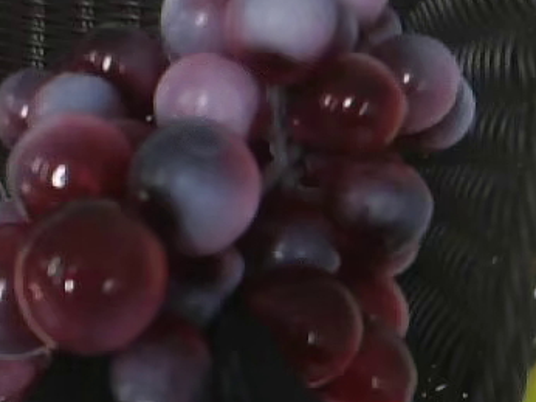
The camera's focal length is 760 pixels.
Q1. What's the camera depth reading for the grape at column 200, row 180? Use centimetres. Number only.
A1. 9.8

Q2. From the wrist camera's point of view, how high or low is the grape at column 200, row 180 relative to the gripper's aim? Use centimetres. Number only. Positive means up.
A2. 3.5

